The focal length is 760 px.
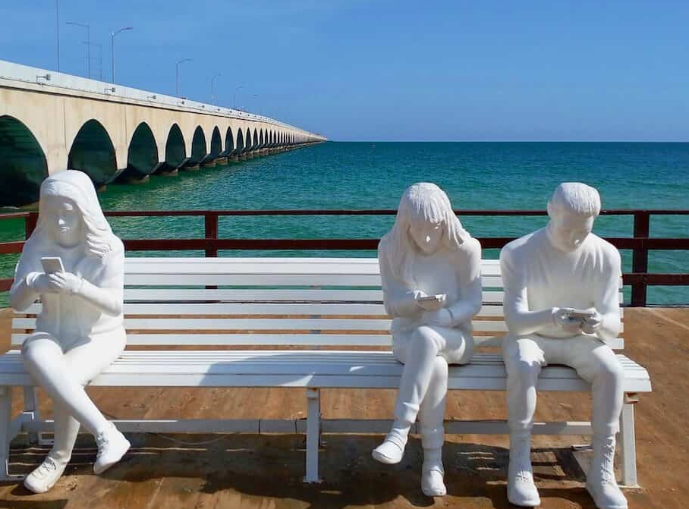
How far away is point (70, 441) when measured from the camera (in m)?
3.44

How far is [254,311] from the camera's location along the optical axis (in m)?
4.09

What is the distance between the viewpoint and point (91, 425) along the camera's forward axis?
319 cm

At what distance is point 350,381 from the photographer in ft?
11.2

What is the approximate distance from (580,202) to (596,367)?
716 mm

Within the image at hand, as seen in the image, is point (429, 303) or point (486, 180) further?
point (486, 180)

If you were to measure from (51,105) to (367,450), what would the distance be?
22.5m

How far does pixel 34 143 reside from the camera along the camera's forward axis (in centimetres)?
2339

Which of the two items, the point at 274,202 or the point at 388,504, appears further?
the point at 274,202

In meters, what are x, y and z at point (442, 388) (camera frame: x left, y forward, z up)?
(-0.42, 3.33, -0.59)

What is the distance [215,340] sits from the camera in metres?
4.06

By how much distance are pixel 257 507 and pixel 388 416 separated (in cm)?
136

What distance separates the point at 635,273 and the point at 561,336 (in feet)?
12.6

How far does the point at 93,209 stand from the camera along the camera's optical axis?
3.52 meters

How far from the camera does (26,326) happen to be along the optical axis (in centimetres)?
399

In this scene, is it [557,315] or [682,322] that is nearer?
[557,315]

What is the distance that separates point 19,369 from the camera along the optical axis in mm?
3409

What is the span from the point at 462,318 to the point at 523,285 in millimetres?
319

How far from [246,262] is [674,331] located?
379 cm

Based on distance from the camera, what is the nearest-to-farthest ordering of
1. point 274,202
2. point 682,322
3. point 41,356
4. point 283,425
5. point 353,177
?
point 41,356 < point 283,425 < point 682,322 < point 274,202 < point 353,177

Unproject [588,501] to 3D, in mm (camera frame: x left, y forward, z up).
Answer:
(-1059, 3350, -1075)

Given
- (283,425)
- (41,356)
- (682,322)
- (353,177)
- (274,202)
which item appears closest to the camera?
(41,356)

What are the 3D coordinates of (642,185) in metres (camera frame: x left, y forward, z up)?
(-19.23, 49.93, 4.46)
